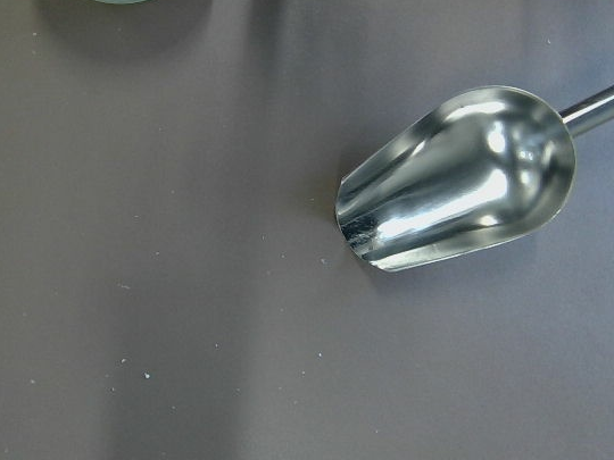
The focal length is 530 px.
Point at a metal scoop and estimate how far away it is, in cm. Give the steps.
Location: (455, 176)
Edge pixels: (336, 212), (573, 141)
Size in pixels = sqrt((573 - 336)**2 + (212 - 141)**2) = 247 px
True size ~ 15.1 cm
Depth = focal length * true size / size in pixels = 530 * 15.1 / 247 = 32.4 cm
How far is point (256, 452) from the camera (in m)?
0.347
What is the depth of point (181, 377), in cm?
35.6
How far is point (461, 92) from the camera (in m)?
0.373
